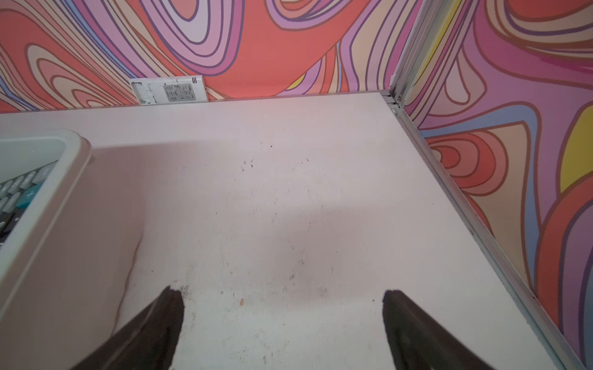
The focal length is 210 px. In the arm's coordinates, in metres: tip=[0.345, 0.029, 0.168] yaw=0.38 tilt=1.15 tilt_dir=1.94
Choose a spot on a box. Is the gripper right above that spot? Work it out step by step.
Box: pixel (76, 150)
Spot straight below the gripper: (281, 338)
Gap right in the picture ≈ -0.173 m
Gap up in the picture ≈ 0.104 m
Picture right, in the arm's axes = (cos(yaw), sin(yaw)) = (cos(0.38), sin(0.38)) = (0.929, 0.371)
Picture up, in the arm's axes = (-sin(yaw), cos(yaw)) = (-0.371, 0.929)
Move = gap right · picture right + gap up · picture up = -0.173 · (0.929, 0.371) + 0.104 · (-0.371, 0.929) = (-0.199, 0.032) m
Goal = tip + move = (0.345, 0.029) + (-0.199, 0.032) = (0.146, 0.061) m
Distance to move = √((-0.199)² + 0.032²) = 0.202 m
Lined up (within 0.02 m)? 0.202 ≥ 0.02, so no
